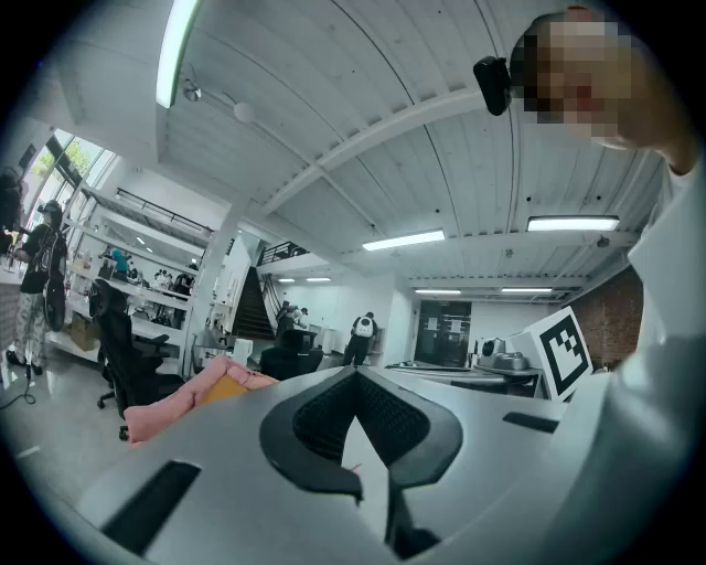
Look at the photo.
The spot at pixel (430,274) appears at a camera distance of 4.2 m.
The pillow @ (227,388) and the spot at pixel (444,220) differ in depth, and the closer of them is the pillow @ (227,388).
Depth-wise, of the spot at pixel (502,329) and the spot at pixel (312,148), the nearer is the spot at pixel (312,148).
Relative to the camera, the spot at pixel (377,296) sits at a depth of 4.5 m.
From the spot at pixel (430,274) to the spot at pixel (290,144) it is 4.1 m.
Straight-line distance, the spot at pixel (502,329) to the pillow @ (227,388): 6.5 m.
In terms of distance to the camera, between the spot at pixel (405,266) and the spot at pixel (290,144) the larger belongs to the spot at pixel (405,266).
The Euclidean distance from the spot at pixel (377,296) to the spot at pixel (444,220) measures 2.7 m.
